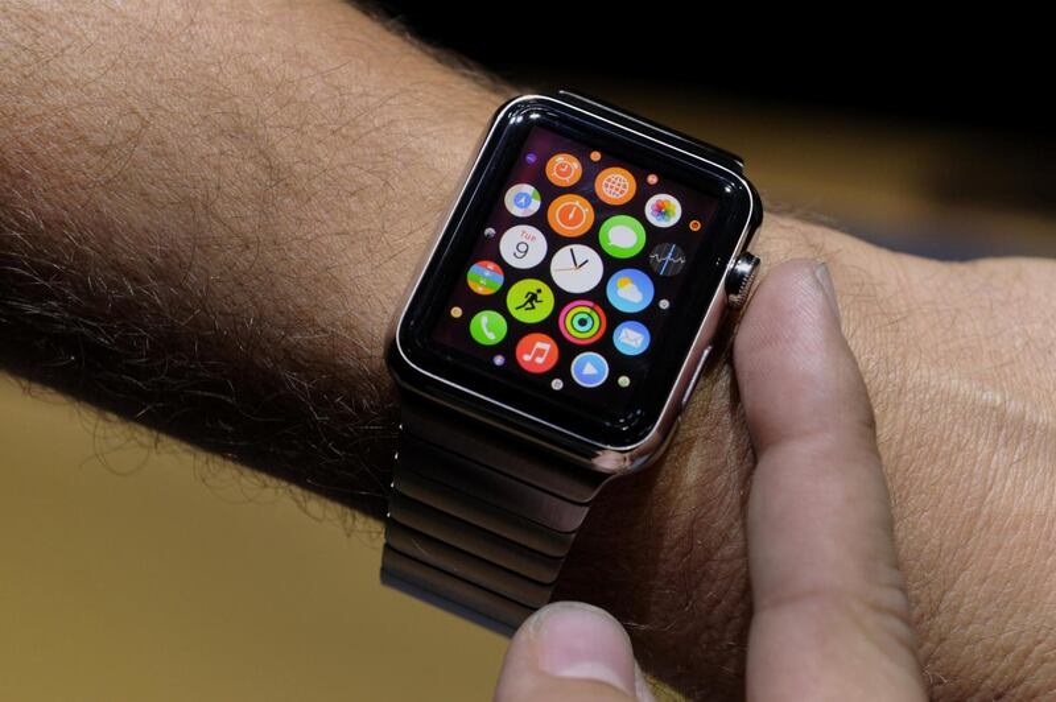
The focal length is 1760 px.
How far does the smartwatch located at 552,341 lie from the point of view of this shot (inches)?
9.3 in
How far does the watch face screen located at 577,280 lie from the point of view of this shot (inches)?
9.4 in
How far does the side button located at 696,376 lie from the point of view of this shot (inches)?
9.2 in
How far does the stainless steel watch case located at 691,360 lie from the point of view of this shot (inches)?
9.1 in
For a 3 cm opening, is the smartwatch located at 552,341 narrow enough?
No
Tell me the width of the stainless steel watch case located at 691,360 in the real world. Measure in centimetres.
4.0 cm
